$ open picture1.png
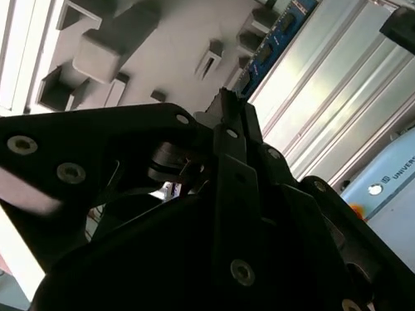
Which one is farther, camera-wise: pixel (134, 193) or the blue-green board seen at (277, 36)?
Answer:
the blue-green board seen at (277, 36)
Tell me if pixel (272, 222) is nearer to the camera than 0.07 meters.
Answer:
no
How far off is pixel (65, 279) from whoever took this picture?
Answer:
around 0.059 meters
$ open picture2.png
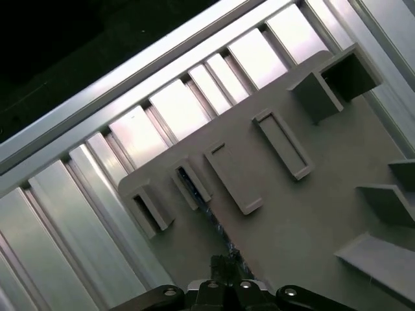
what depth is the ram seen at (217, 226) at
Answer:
around 0.195 meters
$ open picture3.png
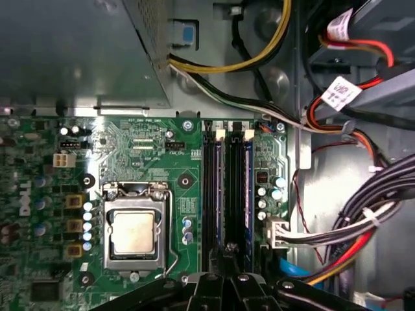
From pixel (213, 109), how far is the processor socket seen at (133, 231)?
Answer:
around 0.113 meters
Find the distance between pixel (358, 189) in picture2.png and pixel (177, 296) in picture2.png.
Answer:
around 0.167 meters
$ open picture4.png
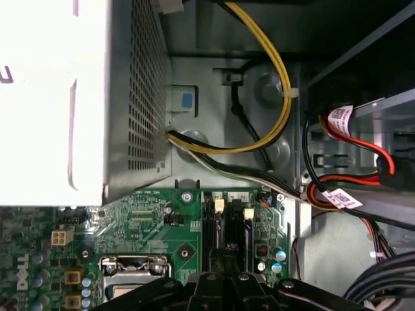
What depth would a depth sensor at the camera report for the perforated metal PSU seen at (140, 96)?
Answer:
around 0.092 meters
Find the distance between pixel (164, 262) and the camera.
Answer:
around 0.192 meters
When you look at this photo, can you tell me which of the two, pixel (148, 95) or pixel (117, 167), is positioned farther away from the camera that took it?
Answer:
pixel (148, 95)
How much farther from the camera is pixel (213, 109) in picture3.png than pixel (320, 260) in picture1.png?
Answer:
0.130 meters
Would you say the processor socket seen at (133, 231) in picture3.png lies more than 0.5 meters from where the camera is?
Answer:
no
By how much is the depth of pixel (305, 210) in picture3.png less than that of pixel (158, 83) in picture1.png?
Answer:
0.160 meters
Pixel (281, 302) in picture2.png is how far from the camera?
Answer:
around 0.103 meters
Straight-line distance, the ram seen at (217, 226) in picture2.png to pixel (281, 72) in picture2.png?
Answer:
around 0.135 meters
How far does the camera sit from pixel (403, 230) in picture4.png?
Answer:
around 0.155 meters
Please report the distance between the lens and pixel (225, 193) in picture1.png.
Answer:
around 0.088 meters
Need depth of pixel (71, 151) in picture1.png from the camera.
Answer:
around 0.082 meters
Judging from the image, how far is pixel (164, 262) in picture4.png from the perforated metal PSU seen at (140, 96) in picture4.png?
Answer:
around 0.141 meters
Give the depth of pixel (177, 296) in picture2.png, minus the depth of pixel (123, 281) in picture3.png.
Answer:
-0.090 meters
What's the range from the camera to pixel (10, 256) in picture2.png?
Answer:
around 0.204 meters
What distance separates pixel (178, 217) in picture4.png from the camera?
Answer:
around 0.194 meters
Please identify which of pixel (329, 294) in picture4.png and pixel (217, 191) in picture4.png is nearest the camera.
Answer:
pixel (329, 294) in picture4.png
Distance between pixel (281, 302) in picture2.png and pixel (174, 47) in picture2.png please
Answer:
around 0.194 meters
